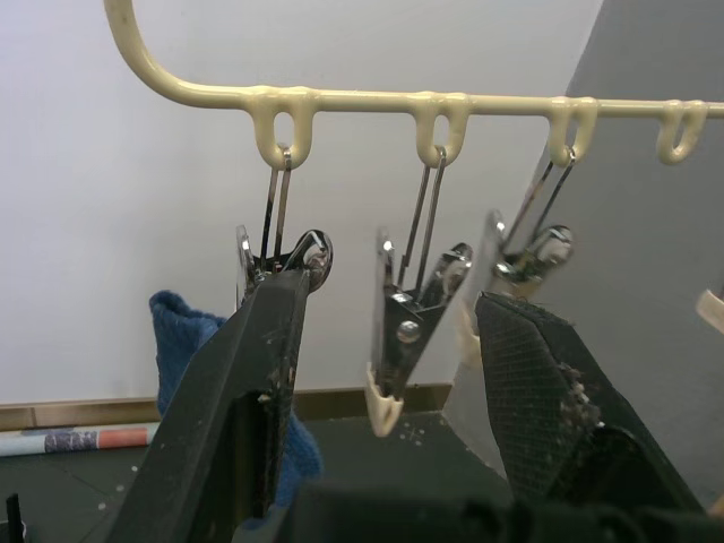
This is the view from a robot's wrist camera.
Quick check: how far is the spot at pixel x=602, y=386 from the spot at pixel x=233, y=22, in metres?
0.544 metres.
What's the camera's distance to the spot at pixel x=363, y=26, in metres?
0.535 metres.
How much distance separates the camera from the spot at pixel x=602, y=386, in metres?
0.072 metres.
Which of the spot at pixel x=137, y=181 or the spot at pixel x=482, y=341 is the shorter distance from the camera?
The spot at pixel x=482, y=341.
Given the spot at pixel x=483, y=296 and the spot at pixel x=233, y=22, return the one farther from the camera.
The spot at pixel x=233, y=22.
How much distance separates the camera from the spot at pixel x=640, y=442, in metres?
0.063 metres.
